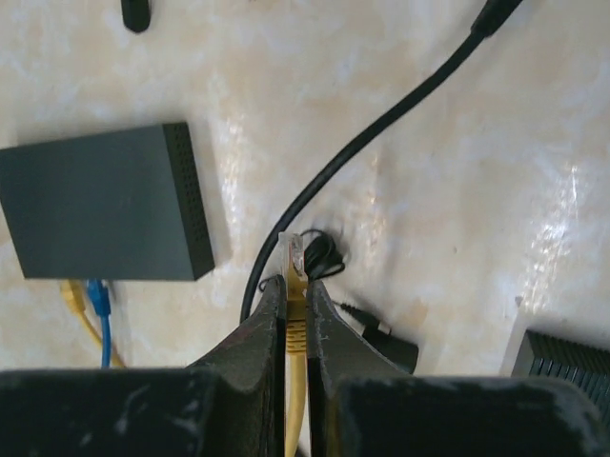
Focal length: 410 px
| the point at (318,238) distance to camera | 0.247 m |
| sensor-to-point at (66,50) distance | 0.279 m |
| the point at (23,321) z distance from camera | 0.376 m |
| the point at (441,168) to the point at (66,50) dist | 0.258 m |
